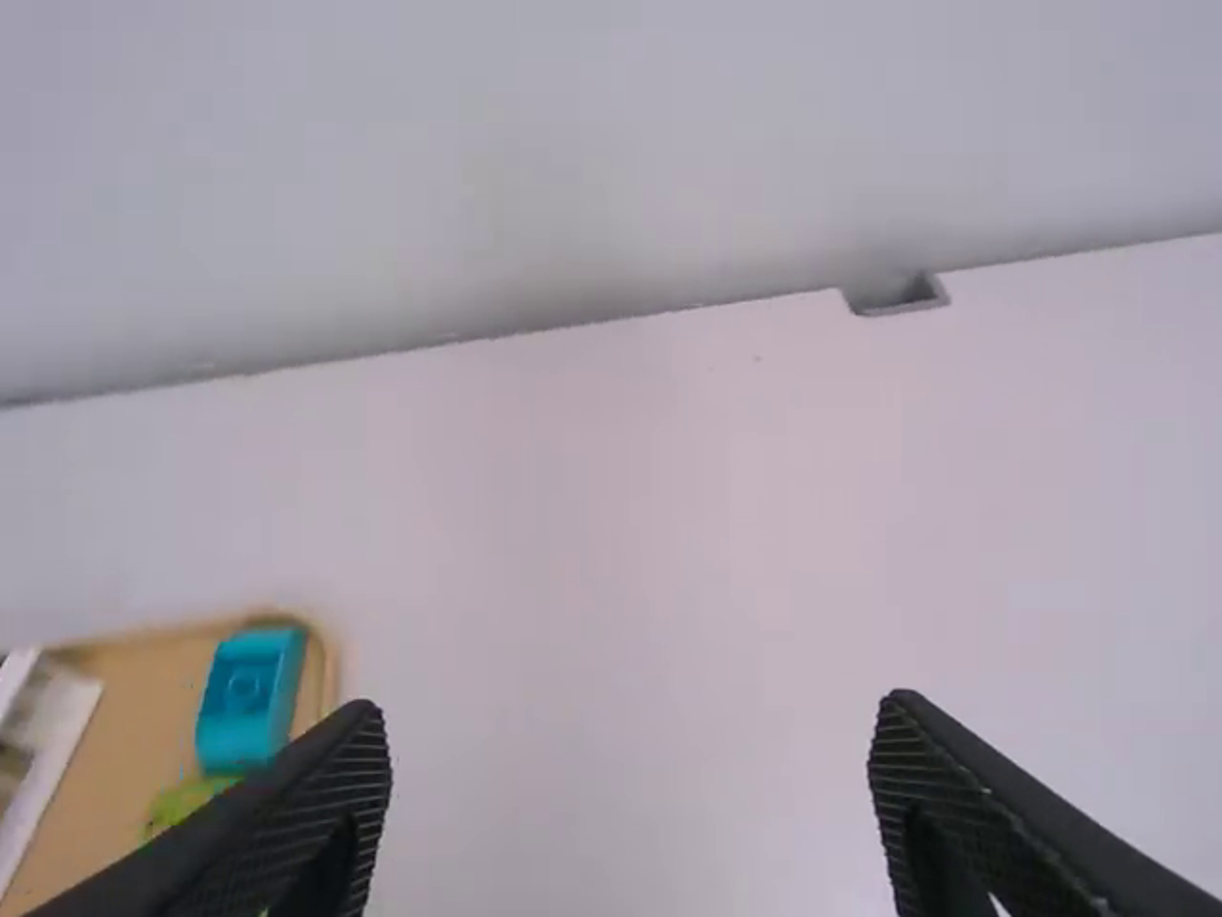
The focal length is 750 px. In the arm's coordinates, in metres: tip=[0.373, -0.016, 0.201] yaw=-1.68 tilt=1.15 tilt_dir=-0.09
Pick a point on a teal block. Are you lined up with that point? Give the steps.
Teal block: pixel (251, 698)
Spot straight below the gripper: below the image
Error right in the image ≈ -0.170 m
Error up in the image ≈ 0.092 m
Image right, in the arm's axes = (cos(yaw), sin(yaw)) = (cos(-1.68), sin(-1.68)) = (-0.109, -0.994)
Image up, in the arm's axes = (-sin(yaw), cos(yaw)) = (0.994, -0.109)
Move = error right · image right + error up · image up = -0.170 · (-0.109, -0.994) + 0.092 · (0.994, -0.109) = (0.110, 0.159) m
Goal = tip + move = (0.373, -0.016) + (0.110, 0.159) = (0.483, 0.143) m
Length of the move = √(0.110² + 0.159²) = 0.193 m
Lined up (within 0.02 m)? 0.193 ≥ 0.02, so no
